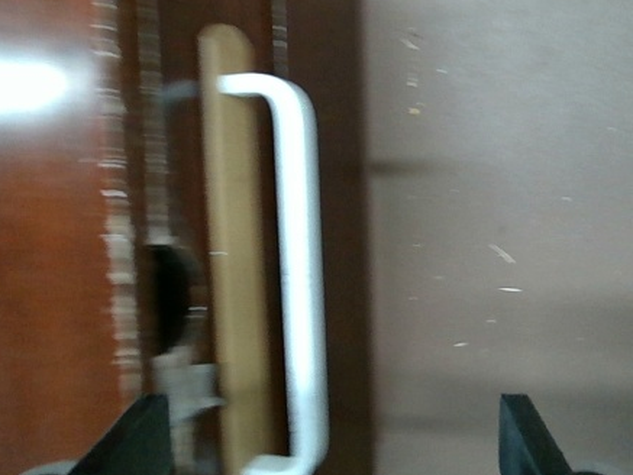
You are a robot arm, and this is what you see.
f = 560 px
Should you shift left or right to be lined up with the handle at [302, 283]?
left

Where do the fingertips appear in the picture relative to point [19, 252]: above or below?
below

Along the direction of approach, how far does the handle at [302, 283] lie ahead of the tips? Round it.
5 cm

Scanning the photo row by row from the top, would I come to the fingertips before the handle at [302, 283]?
no

